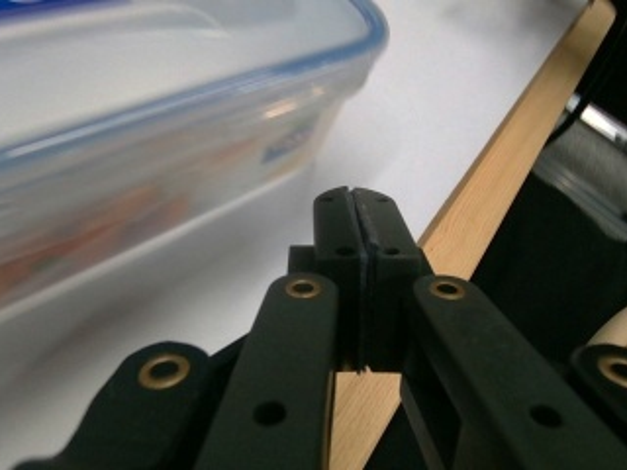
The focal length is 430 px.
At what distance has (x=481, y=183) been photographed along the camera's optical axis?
0.814 feet

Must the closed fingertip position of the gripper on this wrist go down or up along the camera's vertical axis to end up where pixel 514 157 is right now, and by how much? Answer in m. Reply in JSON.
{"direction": "up", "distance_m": 0.045}

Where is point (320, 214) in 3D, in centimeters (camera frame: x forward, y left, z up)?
(10.4, -0.2, 0.5)

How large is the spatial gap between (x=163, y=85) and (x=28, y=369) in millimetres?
126

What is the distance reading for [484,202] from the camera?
24.1 cm

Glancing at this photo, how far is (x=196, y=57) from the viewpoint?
20.3 centimetres

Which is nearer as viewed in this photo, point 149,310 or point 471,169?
point 149,310

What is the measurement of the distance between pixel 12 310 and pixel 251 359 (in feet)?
0.375

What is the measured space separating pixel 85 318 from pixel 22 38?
130mm

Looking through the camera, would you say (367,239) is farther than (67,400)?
No

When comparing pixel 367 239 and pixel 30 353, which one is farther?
pixel 30 353

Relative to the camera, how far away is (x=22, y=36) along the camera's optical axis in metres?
0.183

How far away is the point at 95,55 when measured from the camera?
0.189 meters

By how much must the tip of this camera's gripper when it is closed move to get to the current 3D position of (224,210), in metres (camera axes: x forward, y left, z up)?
(0.063, 0.042, 0.005)

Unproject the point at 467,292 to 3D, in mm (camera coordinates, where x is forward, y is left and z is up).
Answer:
(76, -28, -10)

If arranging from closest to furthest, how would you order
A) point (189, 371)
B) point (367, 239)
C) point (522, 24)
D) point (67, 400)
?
point (189, 371), point (367, 239), point (67, 400), point (522, 24)

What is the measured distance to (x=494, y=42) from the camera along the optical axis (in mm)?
294

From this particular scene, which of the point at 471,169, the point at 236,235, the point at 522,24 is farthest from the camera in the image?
the point at 522,24

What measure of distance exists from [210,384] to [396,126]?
0.613 ft

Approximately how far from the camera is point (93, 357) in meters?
0.133

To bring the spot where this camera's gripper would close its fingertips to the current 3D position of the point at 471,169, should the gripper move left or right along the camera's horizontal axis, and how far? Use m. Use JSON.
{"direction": "right", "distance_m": 0.081}

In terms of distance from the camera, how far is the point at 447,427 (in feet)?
0.230

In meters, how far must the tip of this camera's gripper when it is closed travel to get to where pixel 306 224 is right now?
0.071

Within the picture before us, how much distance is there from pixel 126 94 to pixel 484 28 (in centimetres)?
24.9

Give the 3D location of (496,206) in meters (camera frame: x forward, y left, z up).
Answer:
(0.243, -0.106, 0.016)

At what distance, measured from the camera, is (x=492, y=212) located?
239 mm

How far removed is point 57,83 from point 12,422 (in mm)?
132
